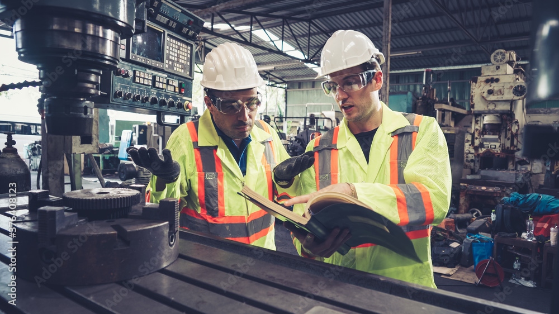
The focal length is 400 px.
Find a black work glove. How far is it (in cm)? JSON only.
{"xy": [156, 162], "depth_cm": 119.2}
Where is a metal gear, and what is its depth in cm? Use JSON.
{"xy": [102, 202], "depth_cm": 95.5}
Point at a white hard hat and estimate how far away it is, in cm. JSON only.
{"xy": [347, 52], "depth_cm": 147.4}
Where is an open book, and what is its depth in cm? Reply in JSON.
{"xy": [342, 219], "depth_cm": 96.7}
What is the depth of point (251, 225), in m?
1.585
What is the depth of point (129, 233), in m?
0.878
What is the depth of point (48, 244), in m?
0.850
